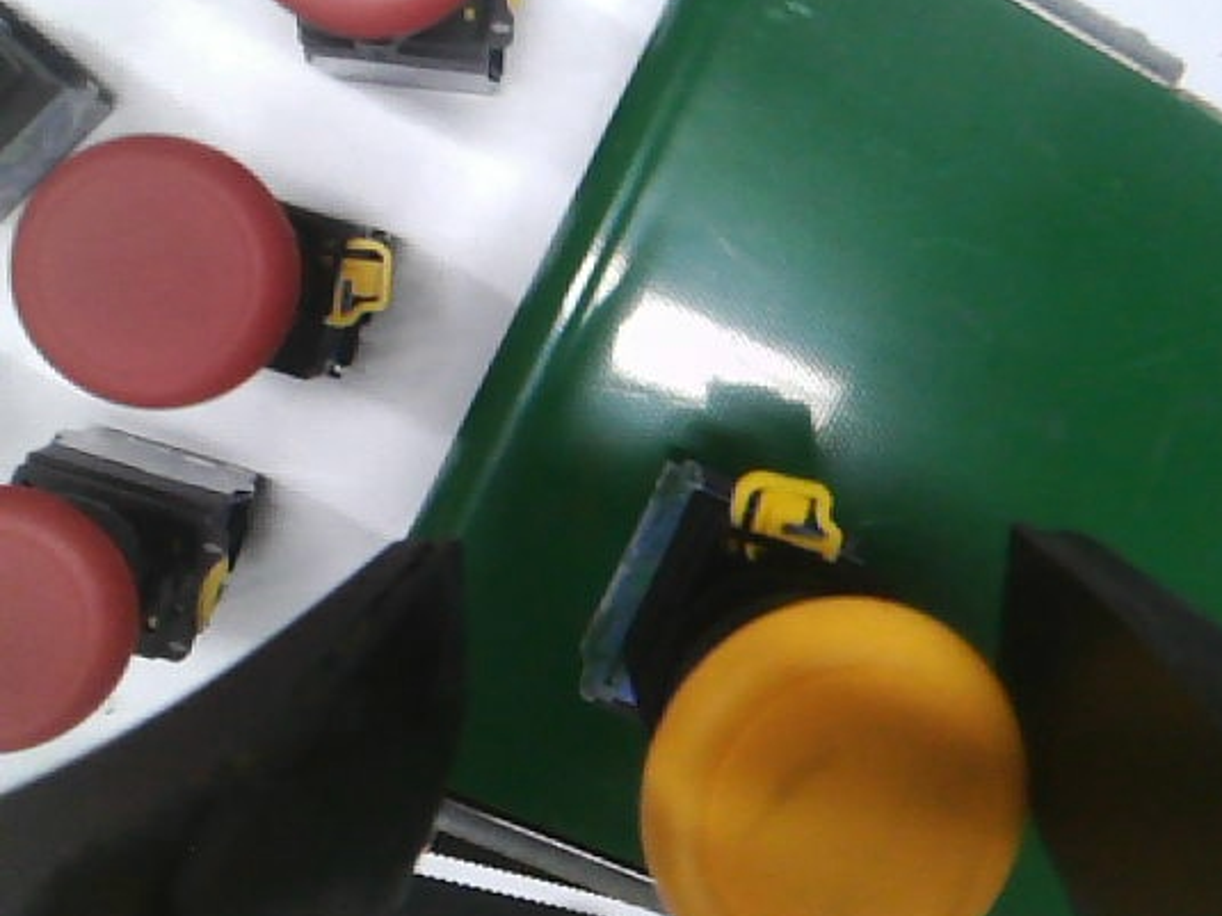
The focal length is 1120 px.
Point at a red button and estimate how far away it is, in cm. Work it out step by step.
Position in the image: (154, 259)
Opposite edges: (156, 138), (156, 405)
Span in pixels = 405 - 138 = 267 px
True span: about 3.7 cm
Distance from the camera = focal length * true span / span in pixels = 1120 * 3.7 / 267 = 15.5 cm
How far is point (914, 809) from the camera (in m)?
0.102
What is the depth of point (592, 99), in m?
0.238
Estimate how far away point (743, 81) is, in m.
0.175
